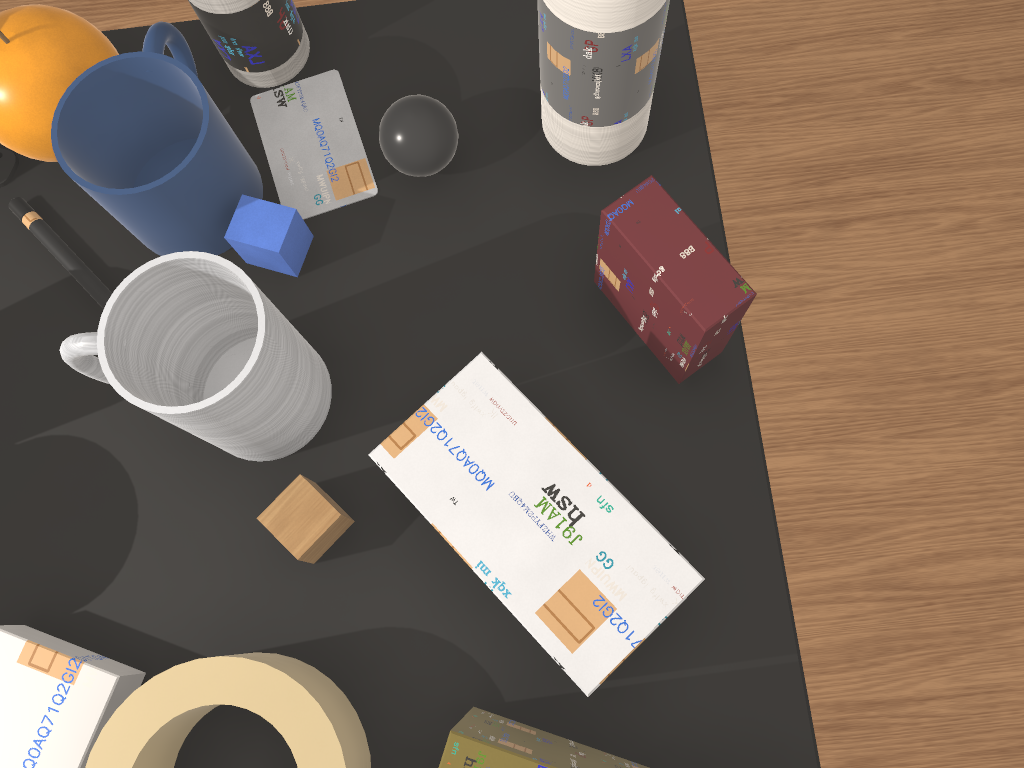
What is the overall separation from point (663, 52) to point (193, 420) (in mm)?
333

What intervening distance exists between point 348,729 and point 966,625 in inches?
46.64

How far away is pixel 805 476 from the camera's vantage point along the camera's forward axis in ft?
4.48

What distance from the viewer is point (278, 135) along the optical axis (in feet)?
1.66

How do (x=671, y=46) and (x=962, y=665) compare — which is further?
(x=962, y=665)

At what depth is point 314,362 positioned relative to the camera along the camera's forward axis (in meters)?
0.44

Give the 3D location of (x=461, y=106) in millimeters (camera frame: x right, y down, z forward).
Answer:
(-29, -159, 506)

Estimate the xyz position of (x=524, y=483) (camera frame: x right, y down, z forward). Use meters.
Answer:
(0.005, 0.042, 0.373)

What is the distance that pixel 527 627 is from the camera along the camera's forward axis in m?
0.36

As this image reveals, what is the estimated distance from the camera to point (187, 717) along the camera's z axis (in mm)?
402

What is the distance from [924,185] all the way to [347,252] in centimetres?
129.4

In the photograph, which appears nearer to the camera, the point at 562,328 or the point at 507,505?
the point at 507,505

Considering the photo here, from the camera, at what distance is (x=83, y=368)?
0.41 metres

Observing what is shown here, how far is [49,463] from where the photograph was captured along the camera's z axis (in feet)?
1.52

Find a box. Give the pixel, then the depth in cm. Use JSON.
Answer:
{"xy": [537, 522], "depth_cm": 36.9}

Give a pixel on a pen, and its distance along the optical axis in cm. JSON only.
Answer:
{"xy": [60, 251], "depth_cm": 48.4}

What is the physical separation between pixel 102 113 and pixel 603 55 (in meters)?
0.26

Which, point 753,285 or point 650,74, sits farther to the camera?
point 753,285

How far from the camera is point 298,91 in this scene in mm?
513
